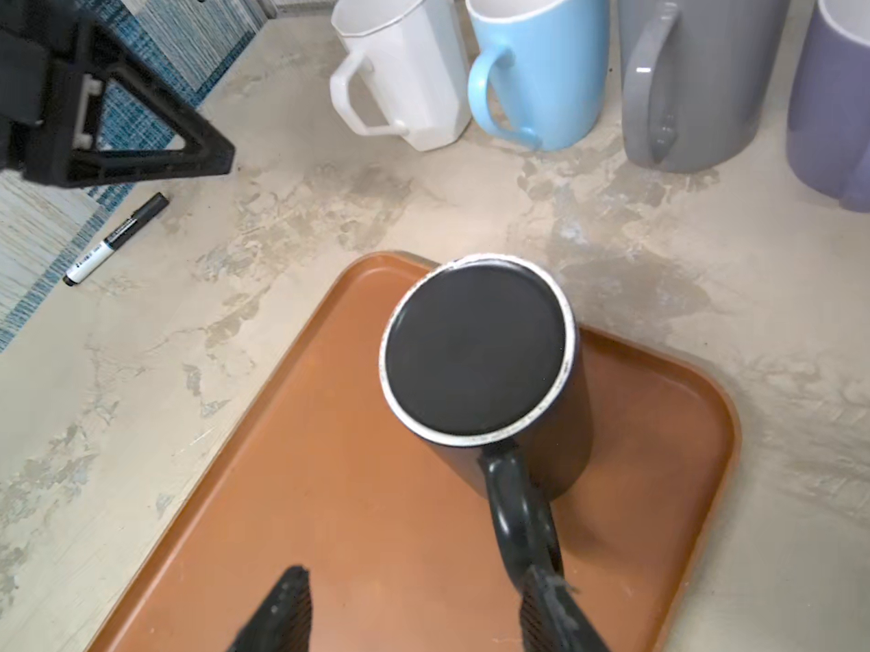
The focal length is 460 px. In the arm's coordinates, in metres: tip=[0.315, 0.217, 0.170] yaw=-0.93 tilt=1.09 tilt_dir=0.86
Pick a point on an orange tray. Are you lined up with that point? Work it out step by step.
Orange tray: pixel (335, 532)
Spot straight below the gripper: (538, 628)
Gap right in the image ≈ -0.111 m
Gap up in the image ≈ 0.048 m
Image right, in the arm's axes = (cos(yaw), sin(yaw)) = (cos(-0.93), sin(-0.93)) = (0.598, -0.802)
Image up, in the arm's axes = (-sin(yaw), cos(yaw)) = (0.802, 0.598)
Move = gap right * image right + gap up * image up = -0.111 * (0.598, -0.802) + 0.048 * (0.802, 0.598) = (-0.028, 0.118) m
New position = tip + move = (0.315, 0.217) + (-0.028, 0.118) = (0.287, 0.335) m
Length of the move = sqrt((-0.028)^2 + 0.118^2) = 0.121 m
Lined up (within 0.02 m)? 0.121 >= 0.02, so no
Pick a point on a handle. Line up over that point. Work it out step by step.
Handle: pixel (509, 497)
Spot straight below the gripper: (538, 628)
Gap right in the image ≈ 0.009 m, ignoring height (the point only appears left of the landing spot because of the viewpoint)
Gap up in the image ≈ 0.034 m
Image right, in the arm's axes = (cos(yaw), sin(yaw)) = (cos(-0.93), sin(-0.93)) = (0.598, -0.802)
Image up, in the arm's axes = (-sin(yaw), cos(yaw)) = (0.802, 0.598)
Move = gap right * image right + gap up * image up = 0.009 * (0.598, -0.802) + 0.034 * (0.802, 0.598) = (0.033, 0.013) m
New position = tip + move = (0.315, 0.217) + (0.033, 0.013) = (0.348, 0.230) m
Length of the move = sqrt(0.033^2 + 0.013^2) = 0.035 m
Already lined up (within 0.02 m)? 0.035 >= 0.02, so no
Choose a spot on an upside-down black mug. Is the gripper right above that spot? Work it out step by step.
Upside-down black mug: pixel (477, 348)
Spot straight below the gripper: (538, 628)
Gap right in the image ≈ 0.005 m, ignoring height (the point only appears left of the landing spot because of the viewpoint)
Gap up in the image ≈ 0.085 m
Image right, in the arm's axes = (cos(yaw), sin(yaw)) = (cos(-0.93), sin(-0.93)) = (0.598, -0.802)
Image up, in the arm's axes = (-sin(yaw), cos(yaw)) = (0.802, 0.598)
Move = gap right * image right + gap up * image up = 0.005 * (0.598, -0.802) + 0.085 * (0.802, 0.598) = (0.071, 0.047) m
New position = tip + move = (0.315, 0.217) + (0.071, 0.047) = (0.386, 0.264) m
Length of the move = sqrt(0.071^2 + 0.047^2) = 0.085 m
Lined up (within 0.02 m)? 0.085 >= 0.02, so no
